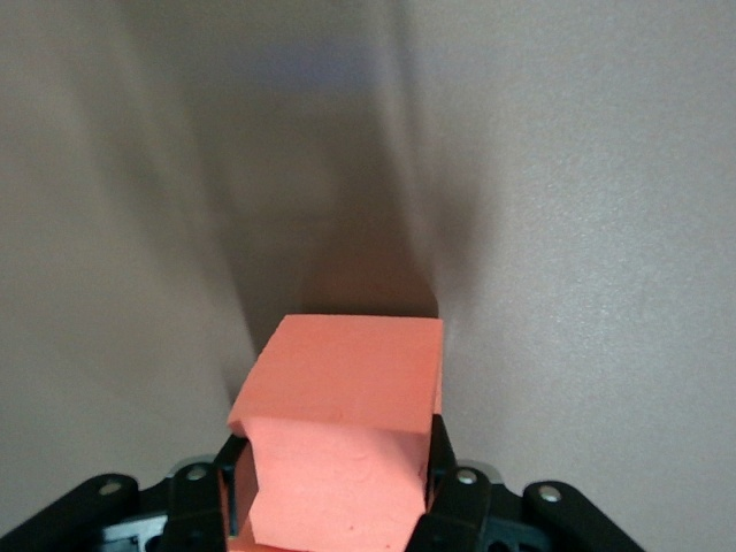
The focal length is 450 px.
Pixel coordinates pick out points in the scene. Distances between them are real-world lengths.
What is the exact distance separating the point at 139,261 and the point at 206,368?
5.6 cm

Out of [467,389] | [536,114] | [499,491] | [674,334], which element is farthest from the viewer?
[467,389]

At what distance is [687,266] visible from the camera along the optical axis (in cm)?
14.7

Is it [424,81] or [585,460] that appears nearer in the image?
[424,81]

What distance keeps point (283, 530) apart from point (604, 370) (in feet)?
0.422

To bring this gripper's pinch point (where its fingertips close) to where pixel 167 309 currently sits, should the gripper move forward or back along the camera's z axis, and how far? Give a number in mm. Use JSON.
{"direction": "forward", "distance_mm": 30}

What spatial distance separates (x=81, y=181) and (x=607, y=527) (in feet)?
0.677

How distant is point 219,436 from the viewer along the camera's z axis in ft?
0.726

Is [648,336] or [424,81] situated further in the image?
[648,336]

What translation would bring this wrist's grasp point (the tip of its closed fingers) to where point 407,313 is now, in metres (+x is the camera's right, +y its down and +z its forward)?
(0.024, -0.050, 0.009)

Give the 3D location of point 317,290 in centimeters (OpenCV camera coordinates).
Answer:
(-2.1, 0.4, 17.7)

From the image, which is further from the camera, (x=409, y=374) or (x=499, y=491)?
(x=409, y=374)

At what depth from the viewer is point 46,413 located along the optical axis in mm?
238

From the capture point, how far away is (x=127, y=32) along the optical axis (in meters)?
0.149

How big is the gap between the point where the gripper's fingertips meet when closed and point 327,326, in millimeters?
46

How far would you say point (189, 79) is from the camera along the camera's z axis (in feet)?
0.497

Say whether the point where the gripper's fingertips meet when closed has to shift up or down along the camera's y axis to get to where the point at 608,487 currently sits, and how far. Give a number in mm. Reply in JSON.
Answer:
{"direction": "down", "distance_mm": 26}

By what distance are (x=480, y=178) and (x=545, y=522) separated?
0.330 feet

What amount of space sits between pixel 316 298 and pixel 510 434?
10.0cm

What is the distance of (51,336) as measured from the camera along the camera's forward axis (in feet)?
0.700

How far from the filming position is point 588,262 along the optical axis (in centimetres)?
15.2

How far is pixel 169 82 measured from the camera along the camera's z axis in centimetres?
15.3

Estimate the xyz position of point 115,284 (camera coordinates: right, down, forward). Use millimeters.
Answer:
(-112, 2, 193)

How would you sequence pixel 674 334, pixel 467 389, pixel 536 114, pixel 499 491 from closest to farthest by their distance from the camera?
1. pixel 499 491
2. pixel 536 114
3. pixel 674 334
4. pixel 467 389

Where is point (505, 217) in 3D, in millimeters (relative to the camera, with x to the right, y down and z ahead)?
(45, -21, 151)

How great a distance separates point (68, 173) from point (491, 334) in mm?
177

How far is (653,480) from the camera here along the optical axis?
0.604 feet
